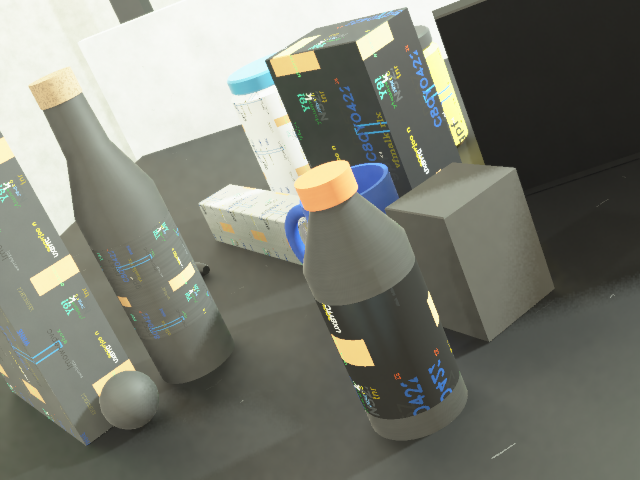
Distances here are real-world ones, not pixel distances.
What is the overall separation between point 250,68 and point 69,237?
39.9cm

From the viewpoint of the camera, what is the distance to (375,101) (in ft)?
2.13

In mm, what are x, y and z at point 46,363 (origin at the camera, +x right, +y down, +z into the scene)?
(-182, 82, 585)

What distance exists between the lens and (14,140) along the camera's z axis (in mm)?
3268

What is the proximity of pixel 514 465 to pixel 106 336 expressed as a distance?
305 mm

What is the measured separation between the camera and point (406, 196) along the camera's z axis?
21.56 inches

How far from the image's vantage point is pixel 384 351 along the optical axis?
1.490 ft

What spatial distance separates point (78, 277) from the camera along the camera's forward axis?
59.3 centimetres

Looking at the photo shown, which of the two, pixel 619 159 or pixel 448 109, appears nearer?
pixel 619 159

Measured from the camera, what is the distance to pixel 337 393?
1.791 ft

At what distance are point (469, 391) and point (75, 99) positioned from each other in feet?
1.02

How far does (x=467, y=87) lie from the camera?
579mm

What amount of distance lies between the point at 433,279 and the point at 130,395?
21.5 cm

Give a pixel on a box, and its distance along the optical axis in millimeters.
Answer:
(366, 98), 653 millimeters

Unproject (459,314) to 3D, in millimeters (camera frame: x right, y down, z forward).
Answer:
(86, 46, 541)

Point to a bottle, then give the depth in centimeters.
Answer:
(134, 239), 59.2 centimeters

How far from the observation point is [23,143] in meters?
3.29

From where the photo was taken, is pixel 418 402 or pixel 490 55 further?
pixel 490 55

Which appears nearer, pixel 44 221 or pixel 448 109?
pixel 44 221
